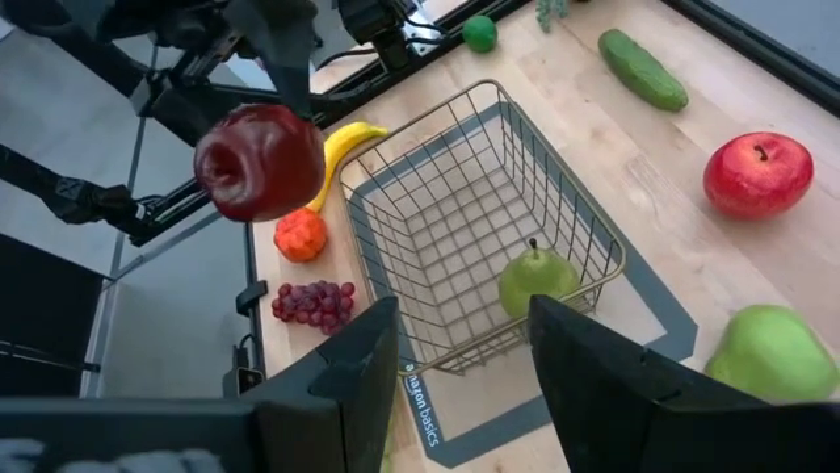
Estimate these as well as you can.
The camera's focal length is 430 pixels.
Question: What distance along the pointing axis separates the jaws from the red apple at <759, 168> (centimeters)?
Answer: Estimated 26.9 centimeters.

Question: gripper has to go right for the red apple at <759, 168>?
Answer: Yes.

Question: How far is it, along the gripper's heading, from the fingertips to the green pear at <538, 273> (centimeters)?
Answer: 26.1 centimeters from the fingertips.

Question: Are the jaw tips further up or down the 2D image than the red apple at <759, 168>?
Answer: In the 2D image, the jaw tips appear further down.

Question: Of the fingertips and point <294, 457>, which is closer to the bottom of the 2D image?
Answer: Point <294, 457> is nearer the bottom of the 2D image than the fingertips.

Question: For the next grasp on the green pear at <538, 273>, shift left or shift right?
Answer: Right, judging by the image.

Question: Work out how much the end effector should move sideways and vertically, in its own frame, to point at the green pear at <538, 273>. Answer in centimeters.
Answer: Go 9.8 centimeters right and 11.3 centimeters down.

